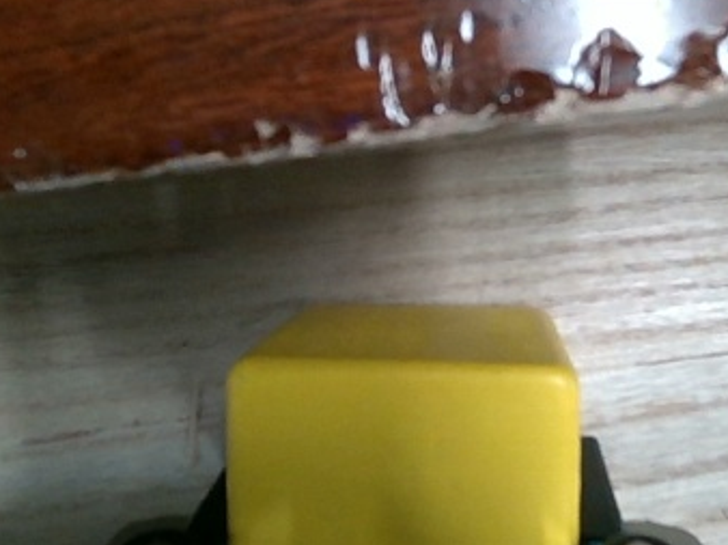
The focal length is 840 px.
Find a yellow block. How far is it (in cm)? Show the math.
Pixel: (406, 438)
Endpoints: (229, 498), (578, 498)
Size in pixels = 578 - 229 = 349 px
True size: about 4.9 cm
Depth = focal length * true size / size in pixels = 840 * 4.9 / 349 = 11.8 cm
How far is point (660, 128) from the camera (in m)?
0.17
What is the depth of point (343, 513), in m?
0.12
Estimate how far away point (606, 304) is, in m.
0.17
